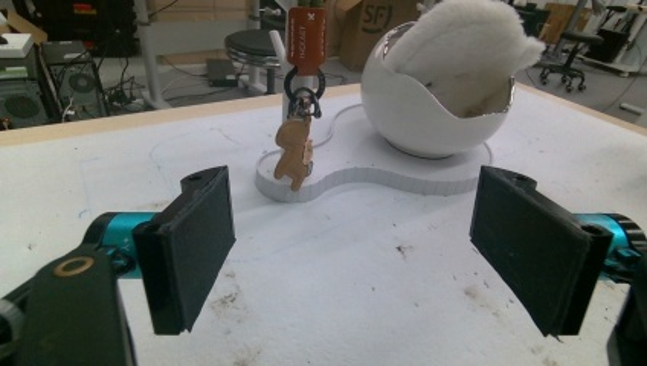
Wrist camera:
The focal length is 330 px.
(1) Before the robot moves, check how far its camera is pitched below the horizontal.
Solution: 35 degrees
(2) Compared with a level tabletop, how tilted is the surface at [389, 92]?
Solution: 88 degrees
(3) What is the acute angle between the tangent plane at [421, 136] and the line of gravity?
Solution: 22 degrees
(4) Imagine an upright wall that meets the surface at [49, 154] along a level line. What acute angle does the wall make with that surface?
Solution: 90 degrees
